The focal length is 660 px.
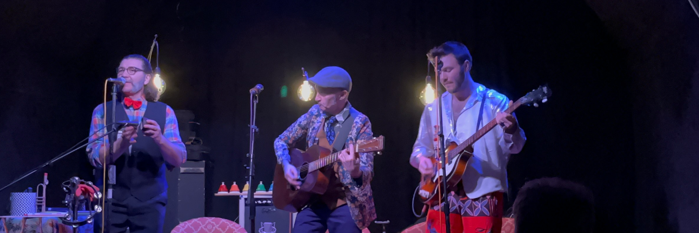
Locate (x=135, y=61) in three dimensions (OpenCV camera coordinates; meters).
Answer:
(-1.50, -0.39, 4.50)

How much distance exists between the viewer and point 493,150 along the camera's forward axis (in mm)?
3742

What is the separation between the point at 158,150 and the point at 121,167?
27 cm

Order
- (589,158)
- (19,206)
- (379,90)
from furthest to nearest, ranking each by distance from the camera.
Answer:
(379,90) → (589,158) → (19,206)

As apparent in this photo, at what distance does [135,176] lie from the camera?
428cm

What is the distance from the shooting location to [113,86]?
4171mm

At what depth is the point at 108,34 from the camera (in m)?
7.60

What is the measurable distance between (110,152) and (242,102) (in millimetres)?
4777

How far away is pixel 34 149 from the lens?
6.45 metres

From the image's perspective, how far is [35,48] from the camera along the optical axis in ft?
20.7

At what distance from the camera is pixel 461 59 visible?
385 centimetres

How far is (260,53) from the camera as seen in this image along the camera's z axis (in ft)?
28.8

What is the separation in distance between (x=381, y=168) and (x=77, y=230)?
4410mm

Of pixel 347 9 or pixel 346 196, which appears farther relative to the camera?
pixel 347 9

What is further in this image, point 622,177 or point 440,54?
point 622,177

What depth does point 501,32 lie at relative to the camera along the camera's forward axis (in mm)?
7573

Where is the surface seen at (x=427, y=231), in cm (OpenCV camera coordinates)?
(43, 64, 372)

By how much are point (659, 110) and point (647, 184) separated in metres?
0.73

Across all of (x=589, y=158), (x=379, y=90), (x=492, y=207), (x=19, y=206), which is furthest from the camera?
(x=379, y=90)

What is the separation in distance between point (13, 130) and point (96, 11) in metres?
1.76

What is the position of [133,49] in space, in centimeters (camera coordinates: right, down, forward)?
(-269, -83, 797)

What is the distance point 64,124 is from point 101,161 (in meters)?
3.20

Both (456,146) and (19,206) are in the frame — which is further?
(19,206)
